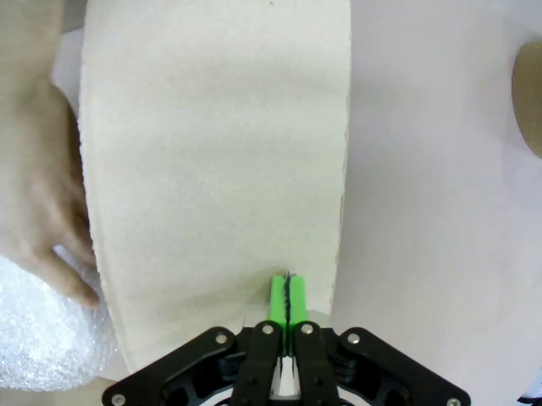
Operator: Range to the spot at (x=118, y=375)?
a. 19.9 inches
b. 10.5 inches
Robot: b
Operator: Range to the spot at (x=417, y=162)?
a. 2.9 inches
b. 7.6 inches
c. 4.7 inches
d. 1.8 inches
Robot: b
Operator: Range to the spot at (x=486, y=45)?
a. 35.4 inches
b. 20.0 inches
c. 11.3 inches
d. 6.4 inches
Robot: d
Operator: Range to the spot at (x=517, y=84)?
a. 9.4 inches
b. 6.4 inches
c. 13.6 inches
d. 19.8 inches
Robot: b
Operator: Range to the spot at (x=381, y=316)?
a. 9.1 inches
b. 5.4 inches
Robot: a
Operator: Range to the spot at (x=478, y=394)?
a. 6.7 inches
b. 10.6 inches
Robot: b
Operator: Depth of the spot at (x=287, y=193) from the viewer?
a. 5.0 inches
b. 2.5 inches
Robot: a
